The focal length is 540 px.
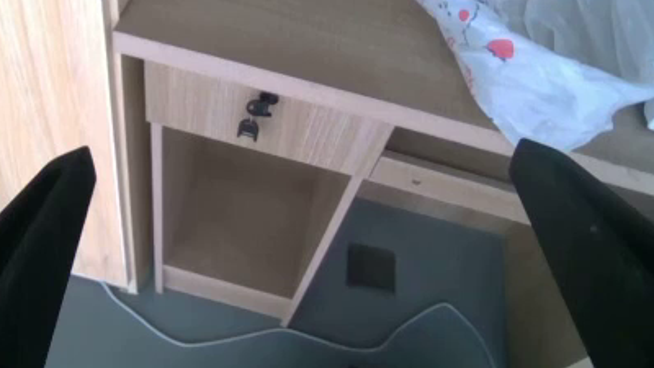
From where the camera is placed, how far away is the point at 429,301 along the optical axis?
123.8 cm

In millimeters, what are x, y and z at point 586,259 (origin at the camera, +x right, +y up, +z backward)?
(48, -14, -109)

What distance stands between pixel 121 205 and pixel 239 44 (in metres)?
0.36

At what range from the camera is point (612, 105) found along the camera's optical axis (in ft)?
1.87

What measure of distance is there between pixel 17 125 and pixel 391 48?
49.4cm

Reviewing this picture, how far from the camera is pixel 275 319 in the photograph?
113.3 centimetres

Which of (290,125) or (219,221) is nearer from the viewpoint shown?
(290,125)

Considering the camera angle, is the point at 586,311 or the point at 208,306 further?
the point at 208,306

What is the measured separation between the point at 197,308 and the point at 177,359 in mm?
113

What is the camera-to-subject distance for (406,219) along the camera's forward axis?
135.2 cm

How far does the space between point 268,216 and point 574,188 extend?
1028mm

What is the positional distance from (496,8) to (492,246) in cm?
77.3

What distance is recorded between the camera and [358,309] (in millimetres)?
1188

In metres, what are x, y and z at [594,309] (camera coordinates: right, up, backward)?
(0.049, -0.023, -0.107)

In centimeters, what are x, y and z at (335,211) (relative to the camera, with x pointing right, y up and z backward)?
(1.0, -4.2, -78.4)

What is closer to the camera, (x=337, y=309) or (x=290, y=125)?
(x=290, y=125)

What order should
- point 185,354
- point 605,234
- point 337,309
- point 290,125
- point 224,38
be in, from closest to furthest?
point 605,234, point 224,38, point 290,125, point 185,354, point 337,309

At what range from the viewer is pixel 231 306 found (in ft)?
3.69

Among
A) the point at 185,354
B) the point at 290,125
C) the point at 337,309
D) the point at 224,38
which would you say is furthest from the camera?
the point at 337,309

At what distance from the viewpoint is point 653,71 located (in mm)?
610

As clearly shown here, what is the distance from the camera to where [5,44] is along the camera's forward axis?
561 millimetres

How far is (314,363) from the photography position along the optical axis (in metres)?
1.10

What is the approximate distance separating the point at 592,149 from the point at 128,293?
88.5 cm
